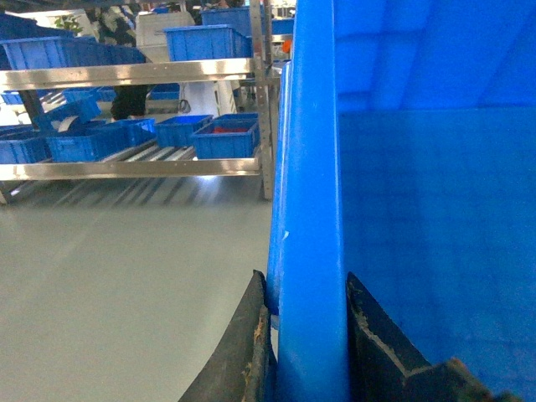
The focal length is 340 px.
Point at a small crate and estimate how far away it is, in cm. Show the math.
Pixel: (222, 146)
Opposite edges: (194, 140), (253, 138)
Size in the image = sqrt((253 - 194)^2 + (140 - 138)^2) = 59 px
Real size: about 35.0 cm
Distance = focal length * real size / size in the image = 340 * 35.0 / 59 = 201.7 cm
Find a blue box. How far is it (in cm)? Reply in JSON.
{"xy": [219, 41], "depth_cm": 168.9}
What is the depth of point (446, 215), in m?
0.248
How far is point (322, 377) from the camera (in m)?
0.069
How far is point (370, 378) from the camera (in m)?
0.067
